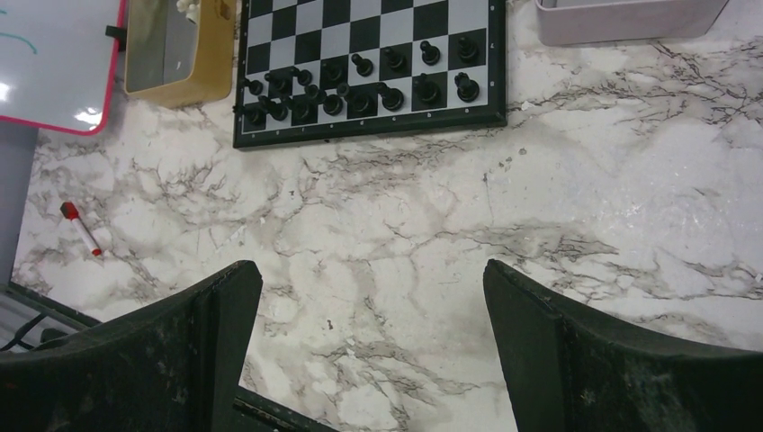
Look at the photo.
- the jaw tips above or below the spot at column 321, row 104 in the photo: below
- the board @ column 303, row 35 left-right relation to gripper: left
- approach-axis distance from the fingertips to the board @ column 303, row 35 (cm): 30.9
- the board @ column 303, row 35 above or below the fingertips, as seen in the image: above
